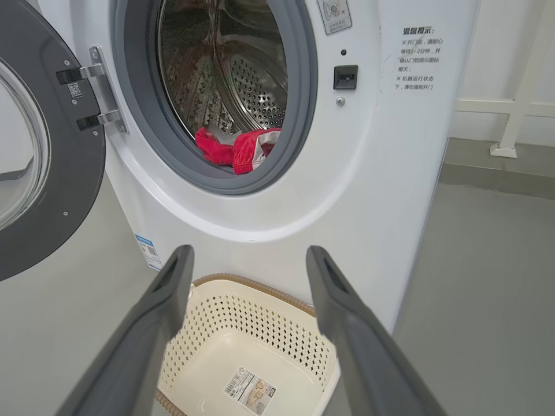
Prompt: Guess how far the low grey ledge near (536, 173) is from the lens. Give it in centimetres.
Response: 95.5

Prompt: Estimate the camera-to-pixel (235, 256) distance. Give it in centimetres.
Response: 50.7

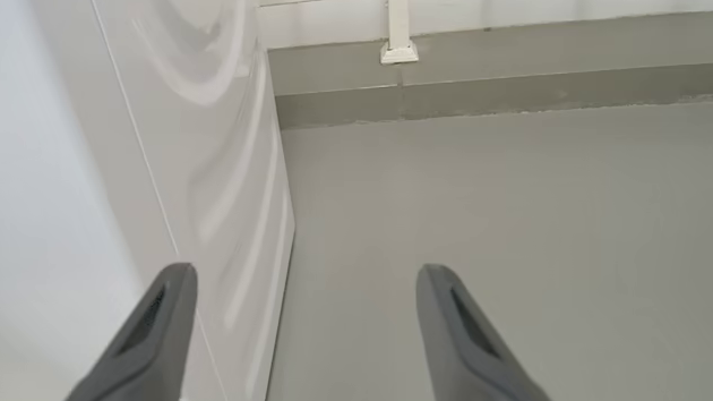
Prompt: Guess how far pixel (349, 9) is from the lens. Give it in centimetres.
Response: 125.8

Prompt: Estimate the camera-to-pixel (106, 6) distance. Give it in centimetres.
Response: 27.8

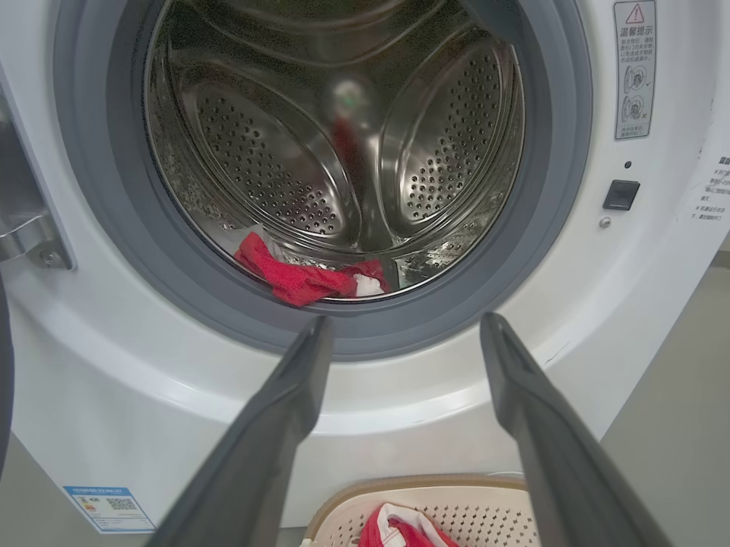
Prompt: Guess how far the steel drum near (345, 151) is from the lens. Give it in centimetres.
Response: 59.6

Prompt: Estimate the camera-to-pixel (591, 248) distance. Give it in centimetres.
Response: 28.0

